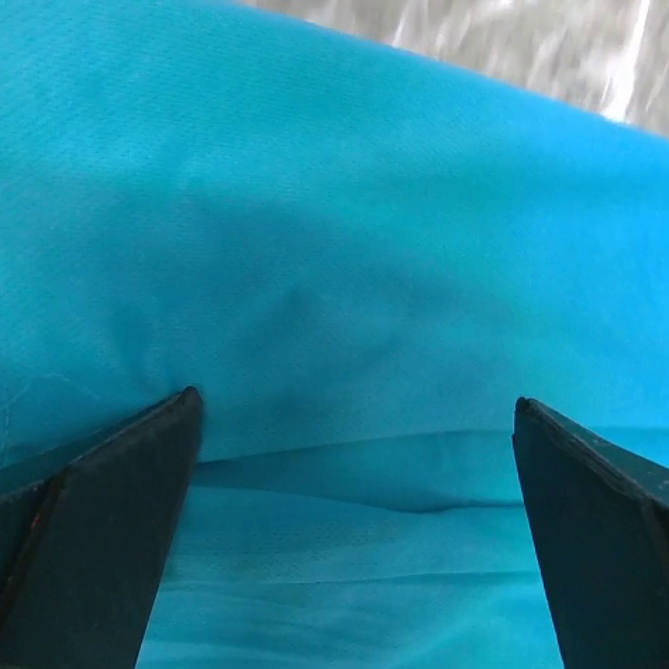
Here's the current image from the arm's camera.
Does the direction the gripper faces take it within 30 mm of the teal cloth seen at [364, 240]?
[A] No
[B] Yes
[B]
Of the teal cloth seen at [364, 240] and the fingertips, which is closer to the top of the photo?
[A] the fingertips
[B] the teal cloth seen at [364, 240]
[B]
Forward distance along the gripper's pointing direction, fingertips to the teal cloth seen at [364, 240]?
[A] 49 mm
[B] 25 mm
[A]
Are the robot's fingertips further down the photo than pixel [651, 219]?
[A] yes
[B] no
[A]
